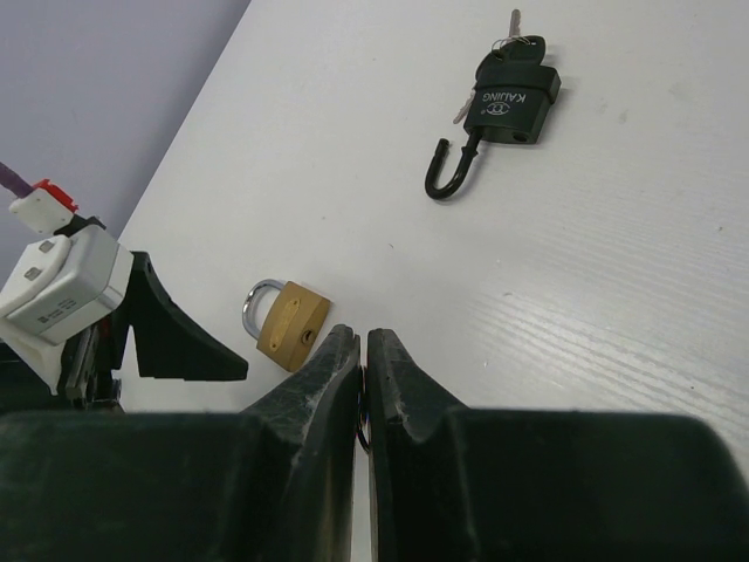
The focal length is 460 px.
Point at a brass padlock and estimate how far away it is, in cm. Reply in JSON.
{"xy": [289, 330], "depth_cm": 37.9}
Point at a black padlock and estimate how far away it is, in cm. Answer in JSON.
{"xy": [516, 90], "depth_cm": 31.3}
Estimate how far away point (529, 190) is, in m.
0.31
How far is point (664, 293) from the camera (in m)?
0.24
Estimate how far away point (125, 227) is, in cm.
69.8
